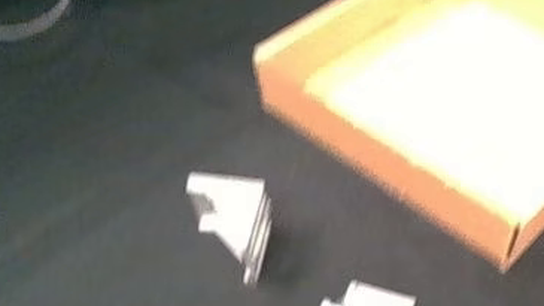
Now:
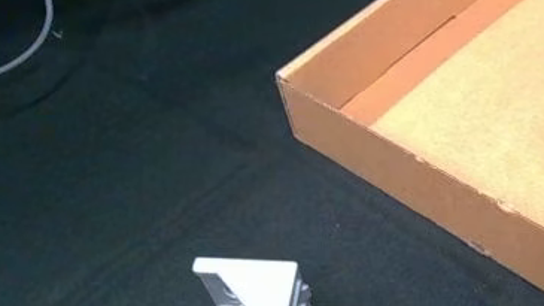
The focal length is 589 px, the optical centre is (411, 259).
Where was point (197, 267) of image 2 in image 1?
[189, 187]
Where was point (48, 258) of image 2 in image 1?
[64, 180]
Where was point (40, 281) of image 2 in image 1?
[59, 196]
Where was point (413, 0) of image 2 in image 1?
[362, 5]
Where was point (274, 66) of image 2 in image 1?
[252, 49]
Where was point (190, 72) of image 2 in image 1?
[179, 46]
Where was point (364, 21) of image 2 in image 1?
[322, 18]
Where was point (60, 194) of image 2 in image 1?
[72, 133]
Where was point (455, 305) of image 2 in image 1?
[376, 229]
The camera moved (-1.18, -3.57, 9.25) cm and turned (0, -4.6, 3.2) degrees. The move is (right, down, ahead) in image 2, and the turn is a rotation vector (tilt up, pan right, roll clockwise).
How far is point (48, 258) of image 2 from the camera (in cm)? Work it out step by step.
Same point in image 1: (64, 180)
Lens distortion: small
With the camera's turn undone = (64, 180) rotated by (0, 4.6, -3.2) degrees = (121, 201)
Shift in x = 121 - 48 = 73 px
Pixels from centre = 121 - 411 = -290 px
Depth = (focal length * move right - pixels from centre * move ahead) / shift = (589 * (-1.18) - (-290) * 9.25) / 73 = (-695.02 - (-2682.5)) / 73 = 1987.48 / 73 = 27.2 cm
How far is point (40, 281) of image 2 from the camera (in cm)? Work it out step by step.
Same point in image 1: (59, 196)
Lens distortion: small
With the camera's turn undone = (59, 196) rotated by (0, 4.6, -3.2) degrees = (118, 216)
Shift in x = 118 - 40 = 78 px
Pixels from centre = 118 - 411 = -293 px
Depth = (focal length * move right - pixels from centre * move ahead) / shift = (589 * (-1.18) - (-293) * 9.25) / 78 = (-695.02 - (-2710.25)) / 78 = 2015.23 / 78 = 25.8 cm
